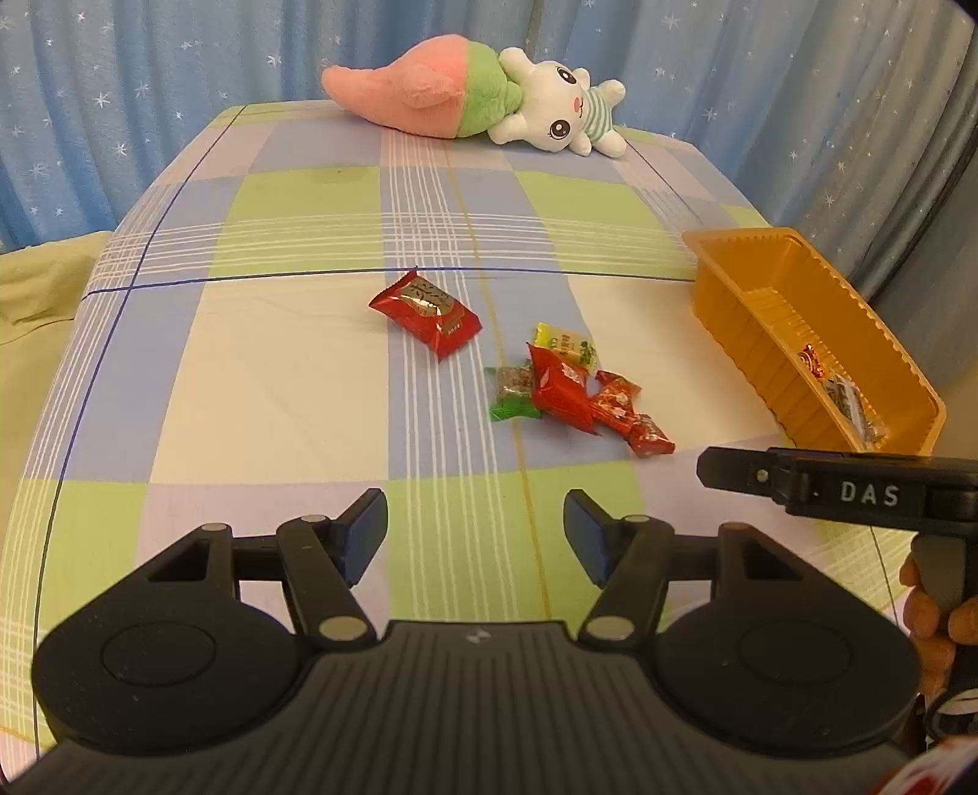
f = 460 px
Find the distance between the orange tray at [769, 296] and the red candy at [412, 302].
37.9cm
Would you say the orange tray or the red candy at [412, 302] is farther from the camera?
the orange tray
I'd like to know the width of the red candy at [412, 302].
3.4cm
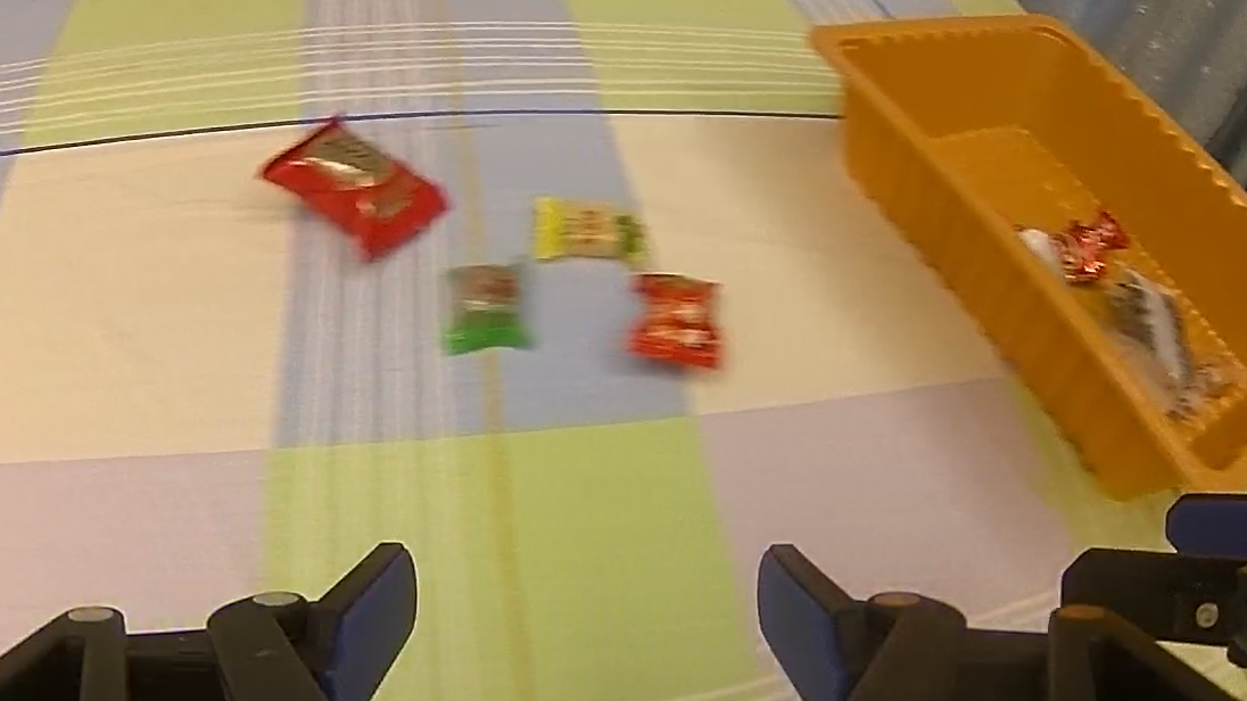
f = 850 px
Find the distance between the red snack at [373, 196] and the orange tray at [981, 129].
34.4cm
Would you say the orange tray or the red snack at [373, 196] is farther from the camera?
the orange tray
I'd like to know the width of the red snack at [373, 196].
3.4cm
